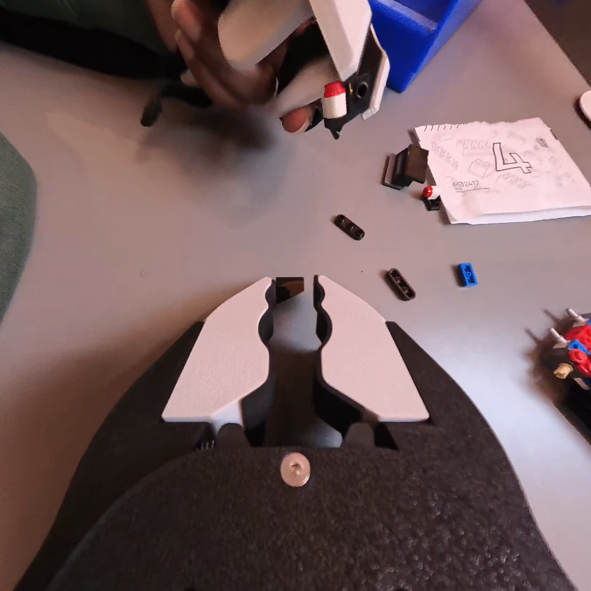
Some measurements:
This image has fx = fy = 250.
Q1. What depth does the camera see pixel (578, 246) at?
Options: 0.362 m | 0.193 m | 0.680 m
A1. 0.193 m

Q2. Given pixel (415, 10) and pixel (376, 67), return the one farther from the camera.
Options: pixel (415, 10) | pixel (376, 67)
A2. pixel (415, 10)

Q3. Need the closer of pixel (74, 50) and pixel (81, 335) to the camera.
Options: pixel (81, 335) | pixel (74, 50)
A3. pixel (81, 335)

Q4. For this image, determine the depth of pixel (292, 440).
Options: 0.387 m | 0.670 m | 0.129 m | 0.224 m
A4. 0.129 m

